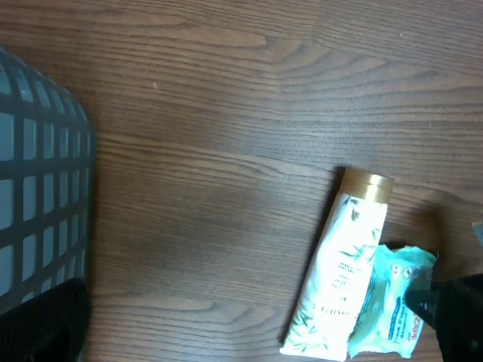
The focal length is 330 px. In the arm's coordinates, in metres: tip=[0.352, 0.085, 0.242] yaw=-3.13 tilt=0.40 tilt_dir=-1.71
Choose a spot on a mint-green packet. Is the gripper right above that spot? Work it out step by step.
Mint-green packet: at (387, 330)
Going straight down, the gripper lands at: (242, 200)
Offset right in the image: about 0.149 m
Offset up in the image: about -0.130 m
Image right, in the arm's axes = (cos(yaw), sin(yaw)) = (cos(-3.13), sin(-3.13)) = (-1.000, -0.012)
Image up, in the arm's axes = (-sin(yaw), cos(yaw)) = (0.012, -1.000)
Move = offset right * image right + offset up * image up = 0.149 * (-1.000, -0.012) + (-0.130) * (0.012, -1.000) = (-0.151, 0.128) m
Goal = tip + move = (0.352, 0.085) + (-0.151, 0.128) = (0.201, 0.213) m
Distance to move = sqrt((-0.151)^2 + 0.128^2) = 0.198 m
Lined up (within 0.02 m)? 0.198 >= 0.02, so no
